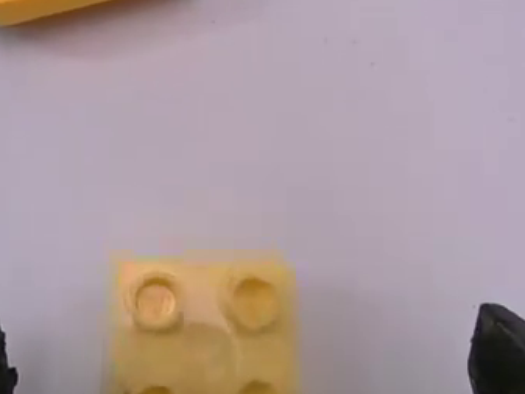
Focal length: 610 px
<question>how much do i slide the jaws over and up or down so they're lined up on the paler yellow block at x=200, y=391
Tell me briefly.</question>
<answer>0.6 cm left and 0.9 cm down, roughly.</answer>
